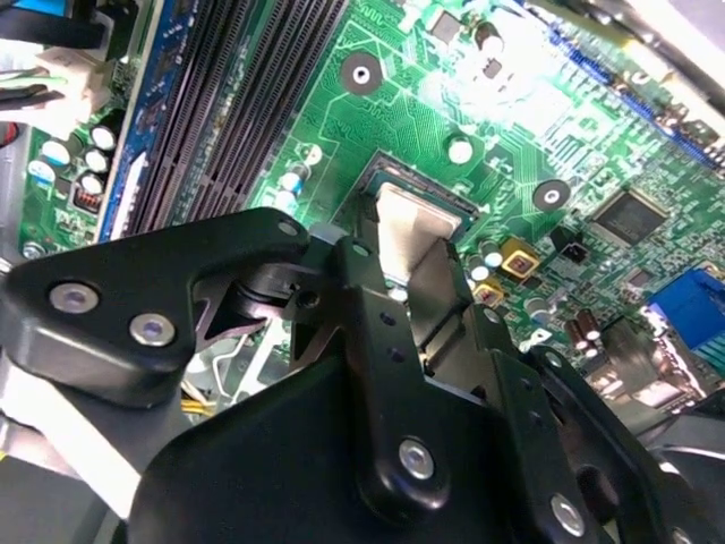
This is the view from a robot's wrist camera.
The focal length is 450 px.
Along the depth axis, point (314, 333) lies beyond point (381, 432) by 4.4 cm.
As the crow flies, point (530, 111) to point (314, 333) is 9.1 cm.
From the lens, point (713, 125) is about 6.3 cm away.
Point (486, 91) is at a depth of 13.0 cm.
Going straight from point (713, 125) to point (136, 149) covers 12.5 cm.
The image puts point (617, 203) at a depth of 15.1 cm.
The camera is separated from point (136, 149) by 12.0 cm.
